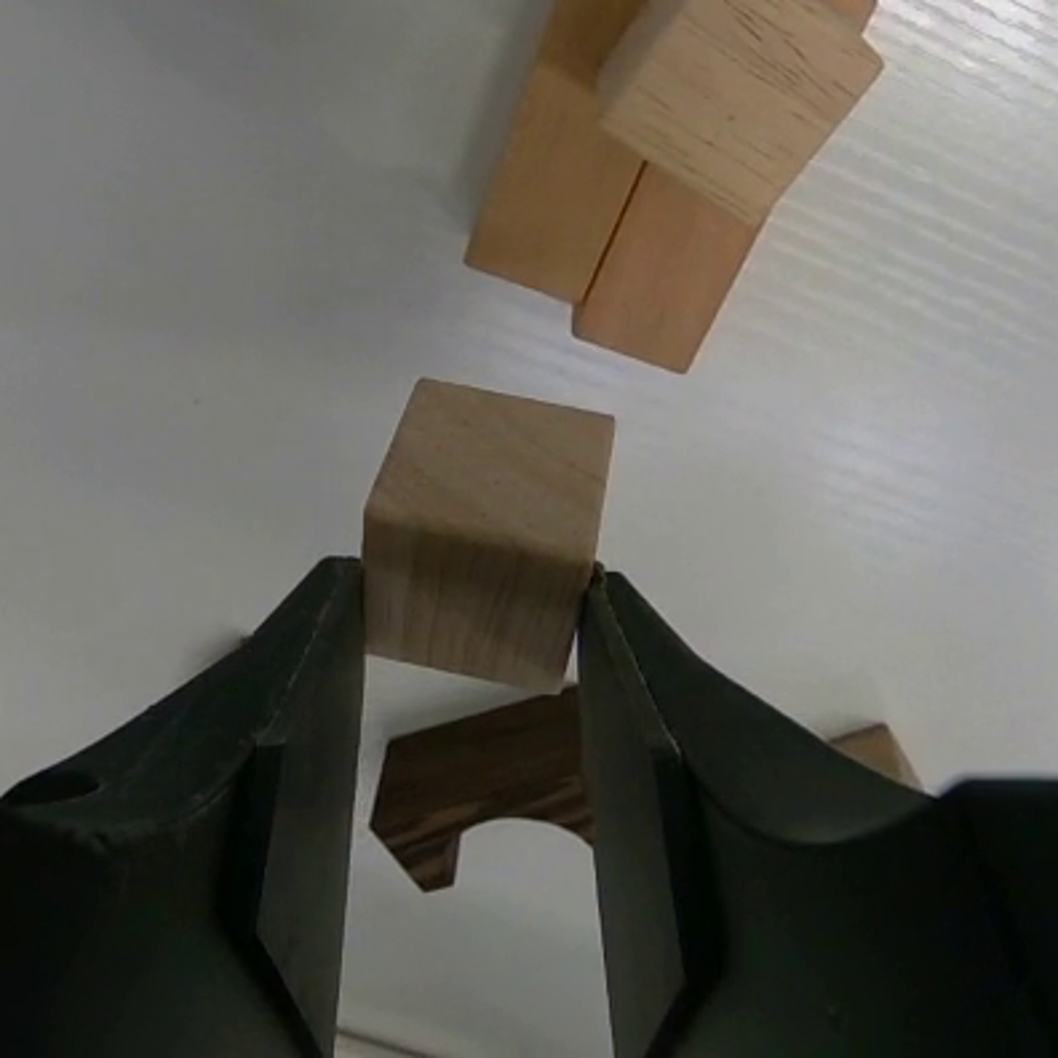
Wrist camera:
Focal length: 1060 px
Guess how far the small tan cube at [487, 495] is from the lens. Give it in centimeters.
Roughly 13.6 cm.

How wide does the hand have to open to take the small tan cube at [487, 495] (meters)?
Roughly 0.030 m.

